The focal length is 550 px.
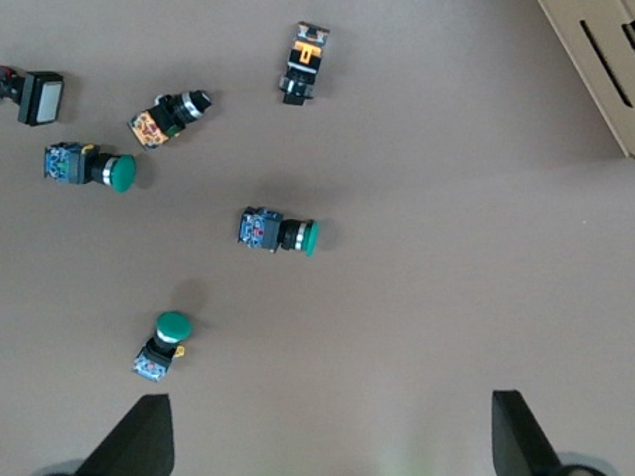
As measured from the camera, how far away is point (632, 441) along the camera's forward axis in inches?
26.47

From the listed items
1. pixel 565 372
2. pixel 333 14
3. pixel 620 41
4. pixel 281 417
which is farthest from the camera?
pixel 281 417

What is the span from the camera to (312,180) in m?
0.570

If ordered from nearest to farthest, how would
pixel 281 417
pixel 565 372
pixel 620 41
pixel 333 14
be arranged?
1. pixel 620 41
2. pixel 333 14
3. pixel 565 372
4. pixel 281 417

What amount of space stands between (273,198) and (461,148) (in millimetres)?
204

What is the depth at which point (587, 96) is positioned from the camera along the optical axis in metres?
0.516

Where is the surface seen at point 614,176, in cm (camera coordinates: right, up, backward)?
(31.5, 6.5, -54.5)

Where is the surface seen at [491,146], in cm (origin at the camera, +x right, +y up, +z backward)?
(17.9, 9.4, -54.3)

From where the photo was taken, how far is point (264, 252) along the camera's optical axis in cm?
60.5

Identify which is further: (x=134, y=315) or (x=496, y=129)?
(x=134, y=315)

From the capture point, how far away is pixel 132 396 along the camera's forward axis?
691 millimetres

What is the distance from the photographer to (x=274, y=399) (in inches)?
26.75

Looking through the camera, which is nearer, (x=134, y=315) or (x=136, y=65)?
(x=136, y=65)

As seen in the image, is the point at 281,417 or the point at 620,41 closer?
the point at 620,41

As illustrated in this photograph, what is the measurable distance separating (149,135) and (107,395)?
33.9 centimetres

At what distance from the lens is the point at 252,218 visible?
56.5 cm

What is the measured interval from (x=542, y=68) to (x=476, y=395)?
391 mm

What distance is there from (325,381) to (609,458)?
38.4 centimetres

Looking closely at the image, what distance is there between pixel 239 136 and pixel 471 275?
0.293 m

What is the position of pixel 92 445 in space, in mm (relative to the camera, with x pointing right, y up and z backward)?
(-280, -259, -724)

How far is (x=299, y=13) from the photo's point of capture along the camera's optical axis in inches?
19.95

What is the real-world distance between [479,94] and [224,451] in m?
0.532

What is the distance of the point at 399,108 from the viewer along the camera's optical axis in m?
0.535
